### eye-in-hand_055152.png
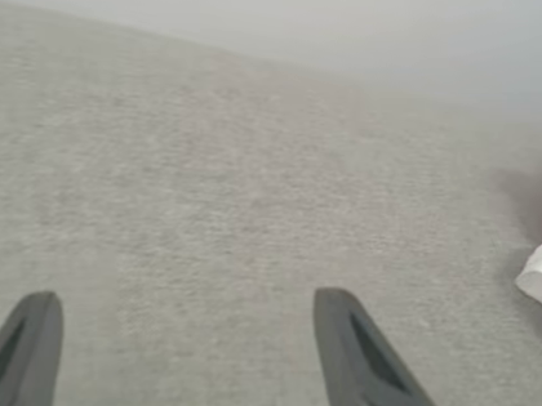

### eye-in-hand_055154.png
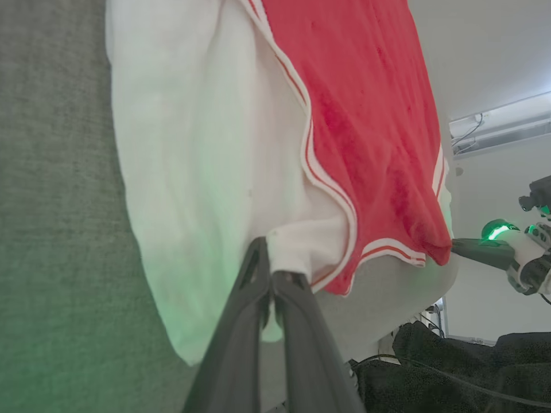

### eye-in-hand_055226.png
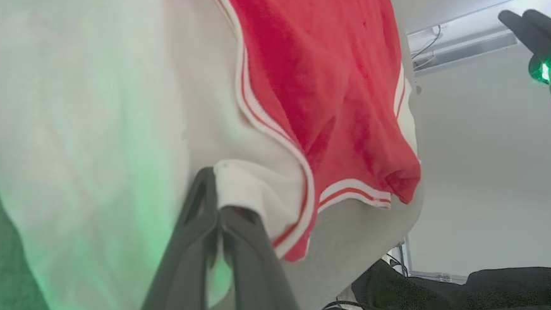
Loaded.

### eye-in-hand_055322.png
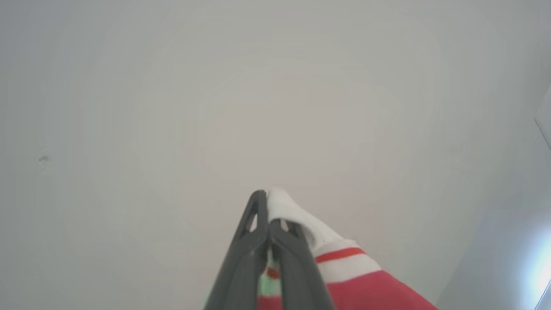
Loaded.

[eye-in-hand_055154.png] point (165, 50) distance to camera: 9.2 cm
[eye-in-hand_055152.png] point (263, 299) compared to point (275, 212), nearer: point (263, 299)
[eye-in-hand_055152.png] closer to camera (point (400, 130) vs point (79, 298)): point (79, 298)
